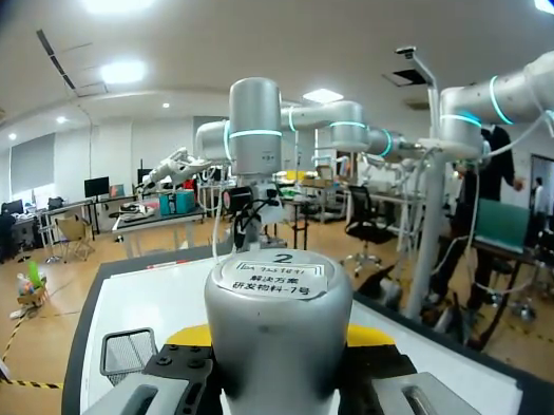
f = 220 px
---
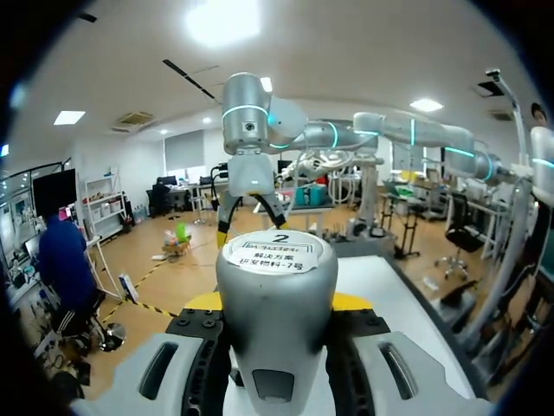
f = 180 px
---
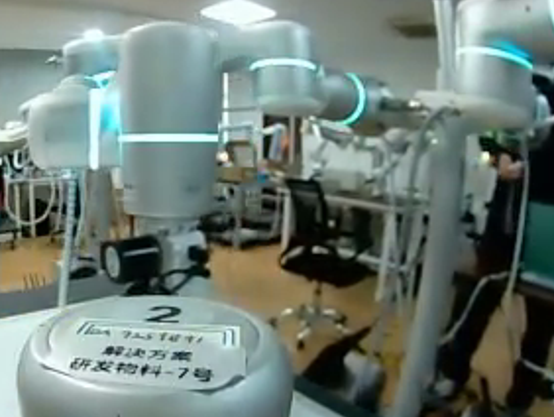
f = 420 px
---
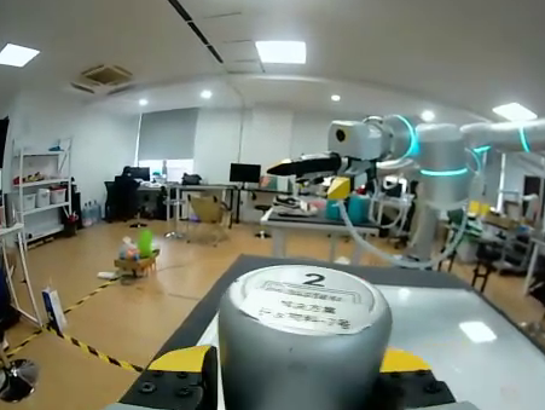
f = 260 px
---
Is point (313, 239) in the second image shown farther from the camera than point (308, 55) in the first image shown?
No.
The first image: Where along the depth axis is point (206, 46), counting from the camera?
Roughly 2.13 m.
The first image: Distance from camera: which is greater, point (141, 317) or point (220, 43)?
Point (220, 43).
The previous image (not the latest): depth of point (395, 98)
Roughly 1.00 m.
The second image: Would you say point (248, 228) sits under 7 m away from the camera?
Yes.
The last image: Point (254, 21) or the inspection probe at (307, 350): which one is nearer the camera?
The inspection probe at (307, 350).
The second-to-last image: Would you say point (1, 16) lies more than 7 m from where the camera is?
No.
